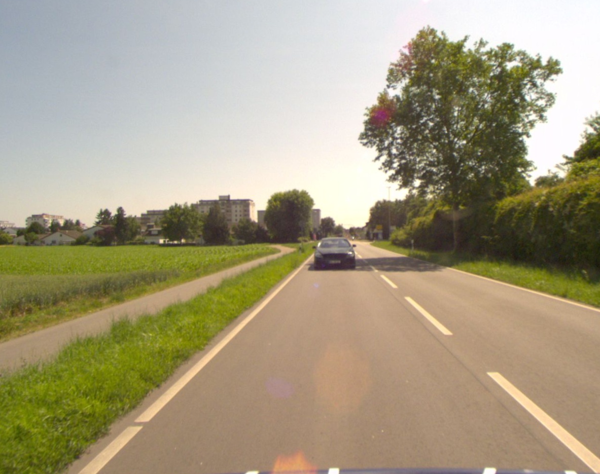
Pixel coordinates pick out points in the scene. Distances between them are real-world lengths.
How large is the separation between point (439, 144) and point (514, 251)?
13718mm

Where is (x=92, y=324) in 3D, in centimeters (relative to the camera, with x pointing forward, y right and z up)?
(1298, -553, -237)

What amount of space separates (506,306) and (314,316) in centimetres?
432

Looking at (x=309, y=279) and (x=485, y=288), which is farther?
(x=309, y=279)

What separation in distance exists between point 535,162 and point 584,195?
1197 centimetres

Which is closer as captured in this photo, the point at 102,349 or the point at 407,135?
the point at 102,349

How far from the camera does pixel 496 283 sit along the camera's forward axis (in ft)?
46.9

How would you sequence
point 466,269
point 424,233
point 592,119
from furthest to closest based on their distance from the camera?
point 424,233 > point 592,119 > point 466,269

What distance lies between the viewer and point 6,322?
12.9 meters

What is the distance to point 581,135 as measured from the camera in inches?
937

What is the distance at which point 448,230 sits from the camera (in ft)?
113

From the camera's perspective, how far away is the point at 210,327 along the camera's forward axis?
325 inches

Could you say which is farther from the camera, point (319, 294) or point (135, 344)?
point (319, 294)

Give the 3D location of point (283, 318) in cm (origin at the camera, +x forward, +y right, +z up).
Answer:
(946, -28, -165)

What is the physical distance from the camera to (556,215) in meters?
14.9

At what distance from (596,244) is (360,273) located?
28.6ft

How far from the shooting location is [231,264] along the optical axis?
35.5 metres

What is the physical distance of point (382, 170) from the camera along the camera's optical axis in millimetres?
29768

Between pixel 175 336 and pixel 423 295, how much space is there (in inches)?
280

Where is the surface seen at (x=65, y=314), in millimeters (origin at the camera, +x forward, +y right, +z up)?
(14199, -6826, -2291)

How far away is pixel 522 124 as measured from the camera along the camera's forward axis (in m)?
28.4

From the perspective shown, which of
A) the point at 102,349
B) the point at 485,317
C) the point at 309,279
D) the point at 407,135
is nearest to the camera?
the point at 102,349

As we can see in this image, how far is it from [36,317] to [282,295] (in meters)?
6.99
